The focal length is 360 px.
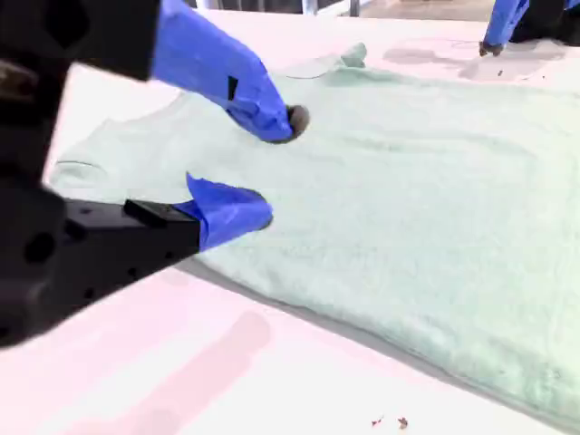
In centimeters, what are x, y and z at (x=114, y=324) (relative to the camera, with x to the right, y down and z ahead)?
(-12.9, 7.5, 25.8)

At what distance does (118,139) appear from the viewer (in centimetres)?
44.9

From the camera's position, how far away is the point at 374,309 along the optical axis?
24.0 cm

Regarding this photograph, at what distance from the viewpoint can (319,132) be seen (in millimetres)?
409

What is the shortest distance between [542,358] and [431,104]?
0.313 metres

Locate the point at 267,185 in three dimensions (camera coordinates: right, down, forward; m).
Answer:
(-0.025, -0.037, 0.353)

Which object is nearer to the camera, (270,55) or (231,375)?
(231,375)

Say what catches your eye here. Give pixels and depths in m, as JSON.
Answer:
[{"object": "sleeve", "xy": [76, 168], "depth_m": 0.402}, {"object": "shirt", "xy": [435, 217], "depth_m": 0.295}]

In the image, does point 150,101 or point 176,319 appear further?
point 150,101

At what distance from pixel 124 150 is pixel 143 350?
276 millimetres

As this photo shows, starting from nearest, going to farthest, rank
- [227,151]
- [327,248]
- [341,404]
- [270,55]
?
1. [341,404]
2. [327,248]
3. [227,151]
4. [270,55]

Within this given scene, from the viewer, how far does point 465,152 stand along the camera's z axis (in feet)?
1.157

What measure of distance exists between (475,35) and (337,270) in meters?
0.550

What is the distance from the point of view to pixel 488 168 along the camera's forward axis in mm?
331

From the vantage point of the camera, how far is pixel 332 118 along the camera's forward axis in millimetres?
429

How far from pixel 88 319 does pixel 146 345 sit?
5.7 cm

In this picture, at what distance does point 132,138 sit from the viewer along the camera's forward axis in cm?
45.0

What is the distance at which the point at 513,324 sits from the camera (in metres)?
0.222
